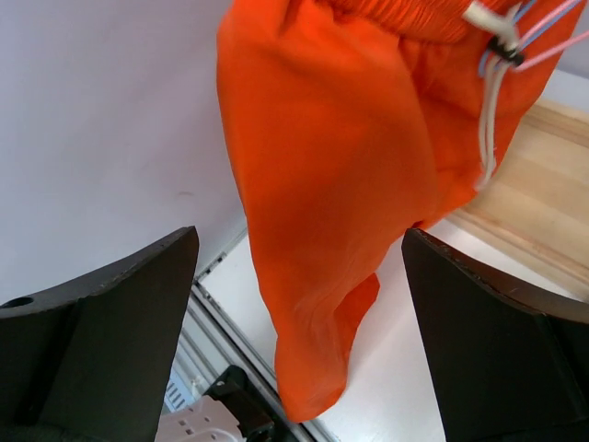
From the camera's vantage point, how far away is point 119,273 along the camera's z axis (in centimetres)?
8.9

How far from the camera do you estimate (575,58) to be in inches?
23.16

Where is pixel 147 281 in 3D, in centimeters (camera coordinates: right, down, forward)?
(-4.4, 1.8, 10.0)

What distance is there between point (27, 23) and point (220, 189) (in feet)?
1.020

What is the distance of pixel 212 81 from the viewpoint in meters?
0.471

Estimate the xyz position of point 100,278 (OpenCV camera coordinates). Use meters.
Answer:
(-0.050, 0.015, 0.087)

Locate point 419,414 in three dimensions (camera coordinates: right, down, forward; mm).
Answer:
(148, 251, 449)

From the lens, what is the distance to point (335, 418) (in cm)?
47.3

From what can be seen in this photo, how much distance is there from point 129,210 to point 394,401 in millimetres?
434

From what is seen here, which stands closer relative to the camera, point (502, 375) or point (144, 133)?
point (502, 375)

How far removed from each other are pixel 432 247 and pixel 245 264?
53.1 centimetres

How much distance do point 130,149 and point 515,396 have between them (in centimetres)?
46.1

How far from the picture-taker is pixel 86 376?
0.074 m

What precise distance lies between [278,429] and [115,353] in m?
0.464

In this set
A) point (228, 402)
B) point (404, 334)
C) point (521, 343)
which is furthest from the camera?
point (404, 334)

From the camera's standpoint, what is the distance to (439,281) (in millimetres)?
115

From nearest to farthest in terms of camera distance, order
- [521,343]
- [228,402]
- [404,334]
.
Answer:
[521,343] < [228,402] < [404,334]

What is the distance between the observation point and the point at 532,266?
0.501m

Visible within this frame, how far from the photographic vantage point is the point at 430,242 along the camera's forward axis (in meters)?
0.125

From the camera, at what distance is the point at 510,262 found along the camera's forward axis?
0.518 m

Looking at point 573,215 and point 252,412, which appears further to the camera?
point 573,215

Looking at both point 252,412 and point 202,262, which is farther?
point 202,262

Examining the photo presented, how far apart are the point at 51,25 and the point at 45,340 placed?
37.3 cm
